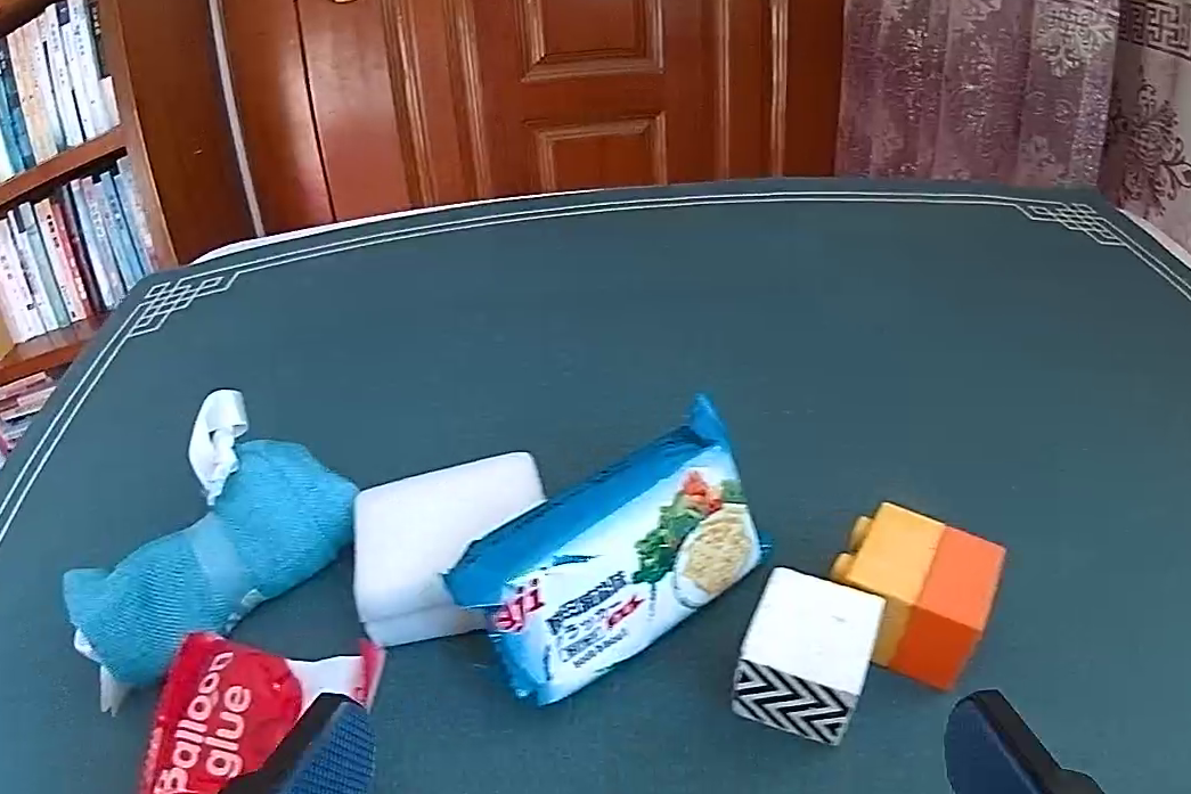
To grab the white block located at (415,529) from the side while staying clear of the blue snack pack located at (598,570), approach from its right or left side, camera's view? left
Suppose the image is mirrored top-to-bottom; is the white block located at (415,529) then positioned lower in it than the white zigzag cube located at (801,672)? yes
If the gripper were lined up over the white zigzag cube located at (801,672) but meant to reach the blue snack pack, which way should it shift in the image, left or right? left
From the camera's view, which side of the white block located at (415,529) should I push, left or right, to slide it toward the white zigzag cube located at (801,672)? left
